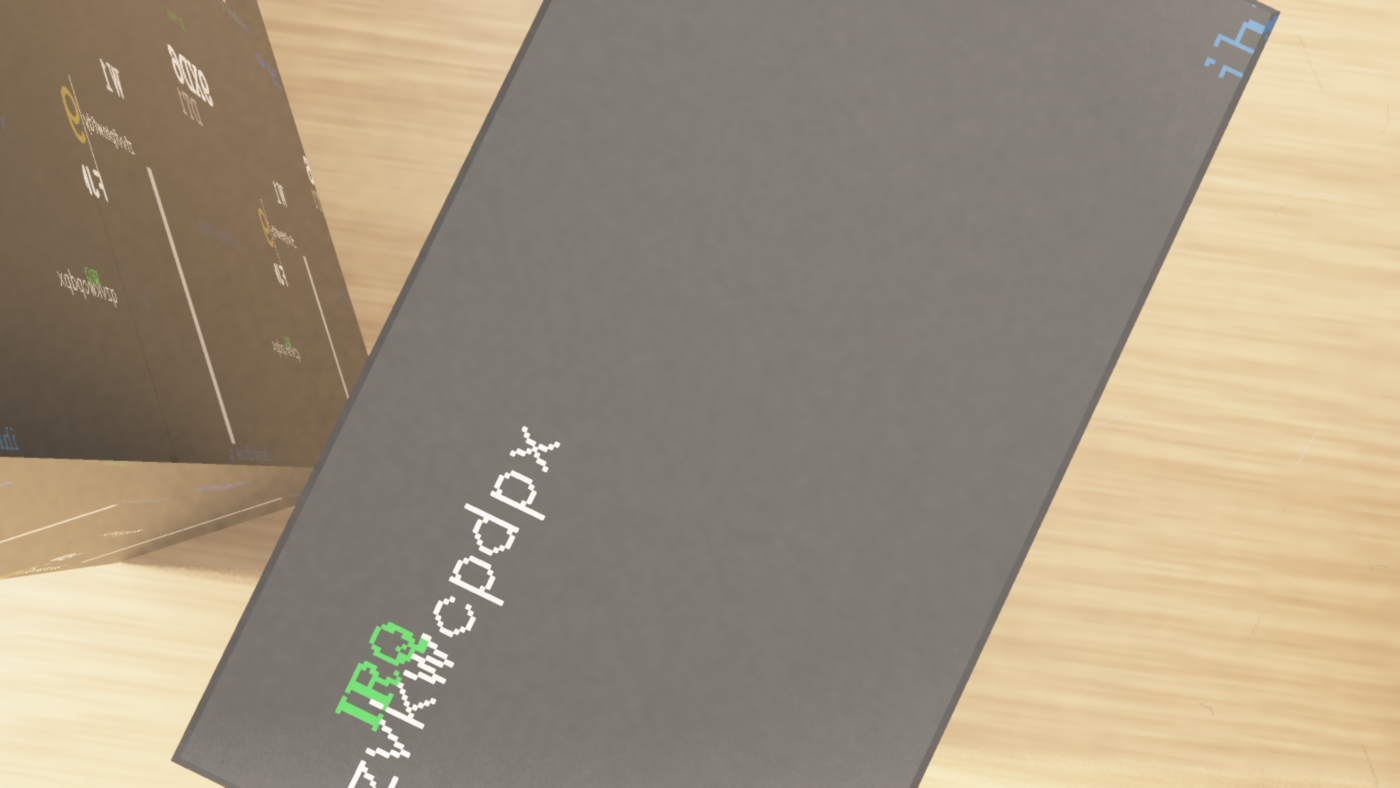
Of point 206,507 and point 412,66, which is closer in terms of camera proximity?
point 206,507

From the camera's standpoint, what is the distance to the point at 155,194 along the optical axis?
206 millimetres

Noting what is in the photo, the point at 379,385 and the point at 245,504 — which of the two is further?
the point at 245,504

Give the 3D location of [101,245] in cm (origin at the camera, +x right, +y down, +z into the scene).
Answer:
(-6.3, -1.6, 17.8)

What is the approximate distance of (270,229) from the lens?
10.53 inches

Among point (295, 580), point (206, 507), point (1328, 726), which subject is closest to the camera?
point (295, 580)

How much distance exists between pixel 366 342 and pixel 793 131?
196mm

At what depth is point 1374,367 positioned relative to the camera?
32.1 cm

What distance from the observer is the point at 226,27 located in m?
0.285

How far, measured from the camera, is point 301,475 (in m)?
0.251

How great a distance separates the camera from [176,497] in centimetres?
22.1

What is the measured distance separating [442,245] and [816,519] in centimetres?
3.8

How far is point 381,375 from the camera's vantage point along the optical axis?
13.8 centimetres

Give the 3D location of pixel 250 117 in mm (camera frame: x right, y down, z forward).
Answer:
(-75, -46, 281)

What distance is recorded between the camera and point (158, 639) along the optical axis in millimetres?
318

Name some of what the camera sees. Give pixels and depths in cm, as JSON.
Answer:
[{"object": "box", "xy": [726, 395], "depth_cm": 13.8}]

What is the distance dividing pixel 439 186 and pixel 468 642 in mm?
198

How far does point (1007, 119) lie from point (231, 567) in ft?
0.722
